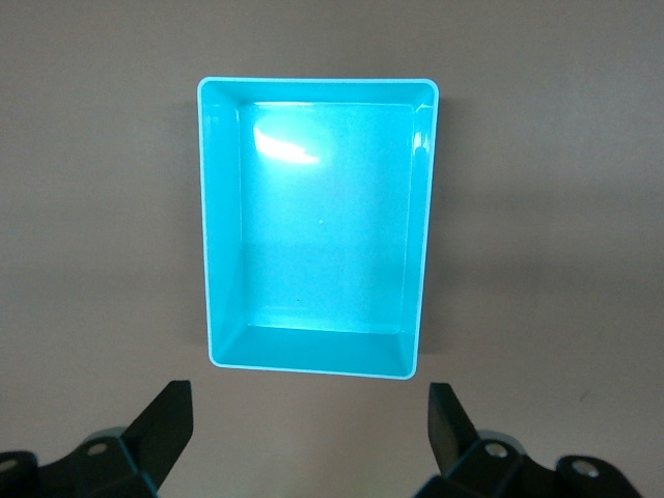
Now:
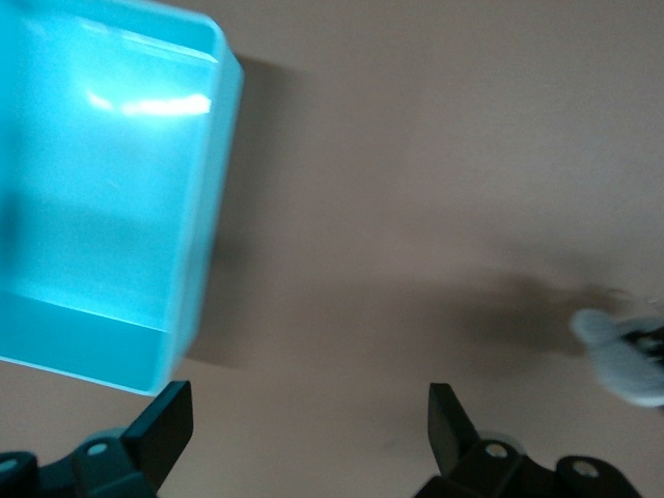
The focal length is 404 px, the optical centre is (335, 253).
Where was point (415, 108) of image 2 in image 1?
[567, 105]
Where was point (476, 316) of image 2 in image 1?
[650, 268]
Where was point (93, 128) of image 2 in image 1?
[304, 180]
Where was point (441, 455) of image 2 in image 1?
on the gripper
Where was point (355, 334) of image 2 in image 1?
[542, 305]
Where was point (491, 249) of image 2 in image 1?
[654, 207]
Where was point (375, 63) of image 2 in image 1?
[528, 77]
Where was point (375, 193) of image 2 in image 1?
[543, 182]
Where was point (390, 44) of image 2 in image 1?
[539, 58]
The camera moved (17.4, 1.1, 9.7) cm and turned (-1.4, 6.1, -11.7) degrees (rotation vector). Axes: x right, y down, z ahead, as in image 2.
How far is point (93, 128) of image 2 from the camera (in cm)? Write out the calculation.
Same point in image 1: (304, 180)
Lens distortion: small
With the camera's turn undone = (304, 180) rotated by (1.4, -6.1, 11.7) degrees = (277, 160)
Disparity in x = 277 - 93 = 184 px
Pixels from centre = 277 - 335 = -58 px
Depth = (focal length * move right - pixels from centre * move ahead) / disparity = (404 * 17.4 - (-58) * 9.7) / 184 = (7029.6 - (-562.6)) / 184 = 7592.2 / 184 = 41.3 cm
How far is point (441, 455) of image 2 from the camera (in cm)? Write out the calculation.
Same point in image 1: it moves with the camera, so can't triangulate
Depth by eye: about 13.2 cm
